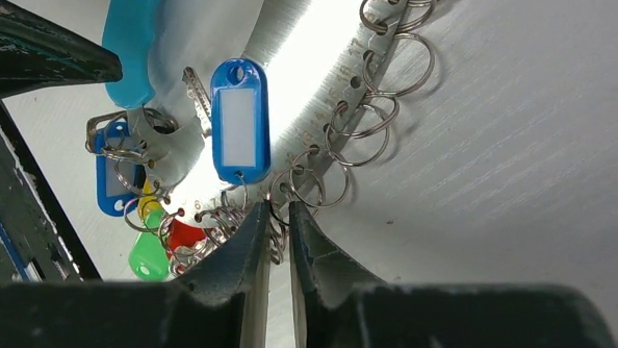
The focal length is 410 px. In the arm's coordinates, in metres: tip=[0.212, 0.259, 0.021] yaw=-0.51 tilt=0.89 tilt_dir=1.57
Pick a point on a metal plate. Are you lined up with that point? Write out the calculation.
Metal plate: pixel (316, 47)
Going straight down, the gripper lands at: (291, 203)
Offset right in the image ≈ 0.008 m
Offset up in the image ≈ 0.058 m
Image right, in the arm's axes = (cos(yaw), sin(yaw)) = (cos(-0.51), sin(-0.51)) = (0.873, -0.488)
Image up, in the arm's axes = (-sin(yaw), cos(yaw)) = (0.488, 0.873)
Move = offset right × image right + offset up × image up = 0.008 × (0.873, -0.488) + 0.058 × (0.488, 0.873) = (0.035, 0.047) m
Goal = tip + move = (0.212, 0.259) + (0.035, 0.047) = (0.247, 0.306) m
Length of the move = √(0.035² + 0.047²) = 0.059 m
Lined up (within 0.02 m)? 0.059 ≥ 0.02, so no
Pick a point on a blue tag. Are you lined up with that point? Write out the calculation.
Blue tag: pixel (240, 125)
Going straight down, the gripper lands at: (291, 203)
Offset right in the image ≈ -0.017 m
Offset up in the image ≈ 0.029 m
Image right, in the arm's axes = (cos(yaw), sin(yaw)) = (cos(-0.51), sin(-0.51)) = (0.873, -0.488)
Image up, in the arm's axes = (-sin(yaw), cos(yaw)) = (0.488, 0.873)
Move = offset right × image right + offset up × image up = -0.017 × (0.873, -0.488) + 0.029 × (0.488, 0.873) = (-0.001, 0.034) m
Goal = tip + move = (0.212, 0.259) + (-0.001, 0.034) = (0.211, 0.293) m
Length of the move = √((-0.001)² + 0.034²) = 0.034 m
Lined up (within 0.02 m)? 0.034 ≥ 0.02, so no
